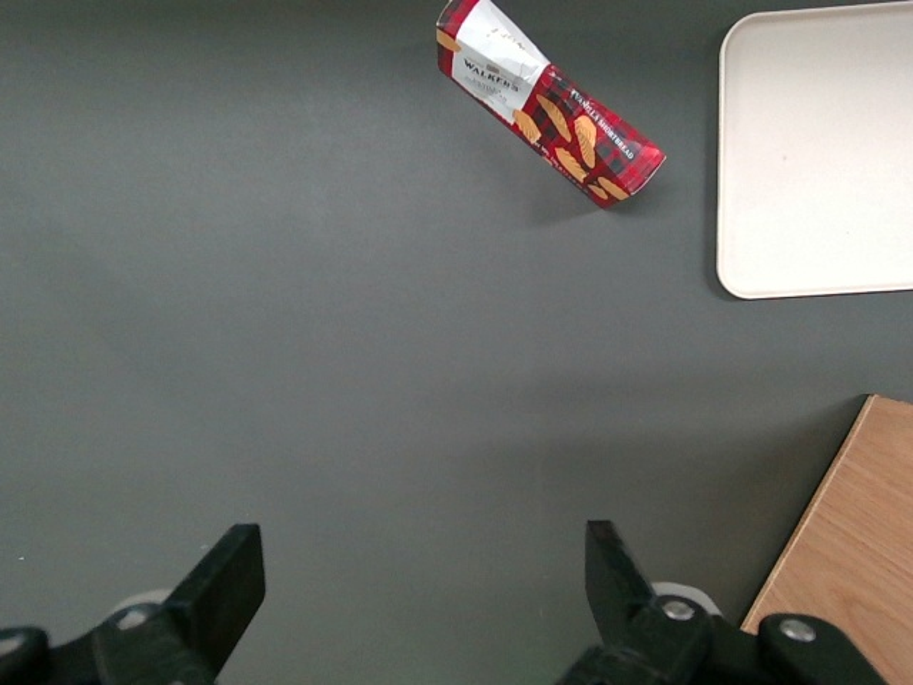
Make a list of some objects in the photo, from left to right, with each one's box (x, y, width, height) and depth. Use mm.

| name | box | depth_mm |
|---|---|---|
| red cookie box | [438, 0, 227, 207] | 450 |
| white tray | [718, 1, 195, 297] | 530 |

